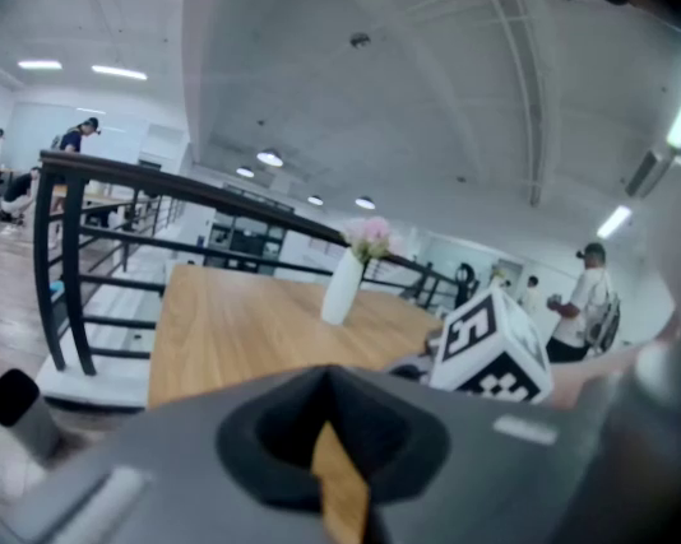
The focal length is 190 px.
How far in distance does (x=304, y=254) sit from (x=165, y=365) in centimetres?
631.9

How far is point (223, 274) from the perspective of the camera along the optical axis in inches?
20.97

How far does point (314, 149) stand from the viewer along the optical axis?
4.283m

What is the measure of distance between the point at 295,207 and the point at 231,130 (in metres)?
3.004

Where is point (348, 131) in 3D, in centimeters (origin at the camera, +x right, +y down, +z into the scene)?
(21.3, -289.5, 344.3)

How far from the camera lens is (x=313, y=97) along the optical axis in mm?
2604

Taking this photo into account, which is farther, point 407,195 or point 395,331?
point 407,195

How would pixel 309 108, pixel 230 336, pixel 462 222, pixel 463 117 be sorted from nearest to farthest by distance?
1. pixel 230 336
2. pixel 463 117
3. pixel 309 108
4. pixel 462 222

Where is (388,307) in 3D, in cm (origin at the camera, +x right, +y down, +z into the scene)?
(21.9, 16.3, 86.2)

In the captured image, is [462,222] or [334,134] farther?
[462,222]

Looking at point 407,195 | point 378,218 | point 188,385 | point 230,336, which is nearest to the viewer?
point 188,385

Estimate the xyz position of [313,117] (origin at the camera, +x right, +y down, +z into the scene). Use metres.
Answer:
(-0.492, -3.056, 3.150)

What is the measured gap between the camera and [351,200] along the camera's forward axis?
5.948 metres

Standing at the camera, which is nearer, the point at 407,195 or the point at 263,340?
the point at 263,340

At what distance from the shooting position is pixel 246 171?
500.1cm

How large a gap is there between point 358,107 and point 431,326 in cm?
364.7

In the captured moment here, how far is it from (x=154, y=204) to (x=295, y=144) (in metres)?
3.504

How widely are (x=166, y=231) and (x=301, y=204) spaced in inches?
164.52

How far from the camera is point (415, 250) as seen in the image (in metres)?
5.557

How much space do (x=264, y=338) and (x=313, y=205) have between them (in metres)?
6.404

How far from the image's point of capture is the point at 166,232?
2710 mm

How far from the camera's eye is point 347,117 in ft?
9.937

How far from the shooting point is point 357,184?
5.636 meters
